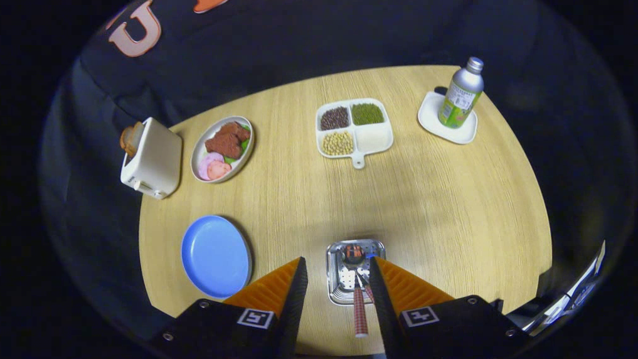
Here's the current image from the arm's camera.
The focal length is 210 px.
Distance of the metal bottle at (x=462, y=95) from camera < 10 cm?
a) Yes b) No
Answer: b)
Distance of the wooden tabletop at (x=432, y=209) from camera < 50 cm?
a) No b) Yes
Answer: b)
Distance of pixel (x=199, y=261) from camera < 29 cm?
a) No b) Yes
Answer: a)
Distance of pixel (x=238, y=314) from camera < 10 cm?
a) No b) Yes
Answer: b)
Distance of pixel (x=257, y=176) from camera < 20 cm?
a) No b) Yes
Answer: a)
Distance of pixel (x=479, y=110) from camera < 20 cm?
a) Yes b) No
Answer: b)
